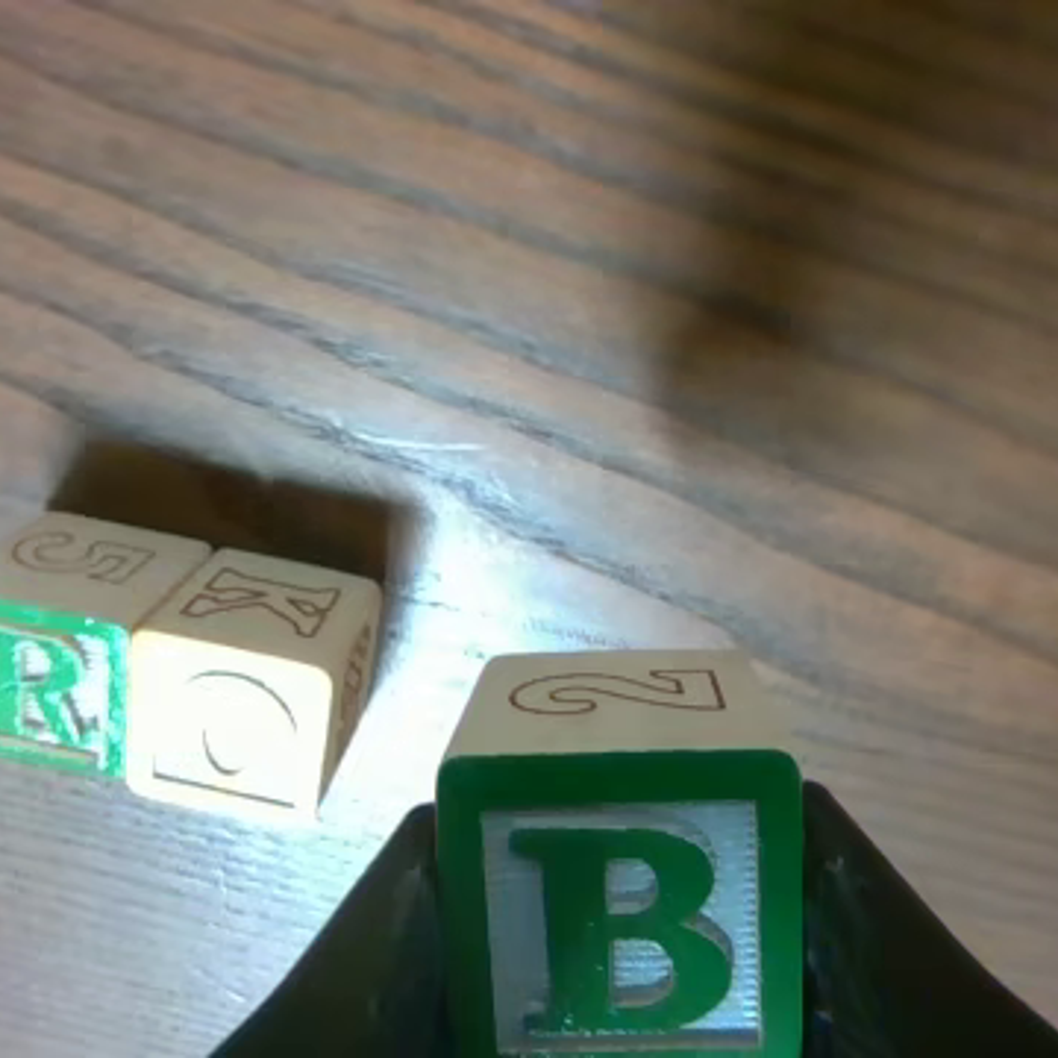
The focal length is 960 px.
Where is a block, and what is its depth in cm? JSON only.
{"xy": [618, 774], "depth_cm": 7.8}
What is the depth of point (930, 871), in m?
0.18
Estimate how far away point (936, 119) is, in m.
0.14
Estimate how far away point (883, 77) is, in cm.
13.3
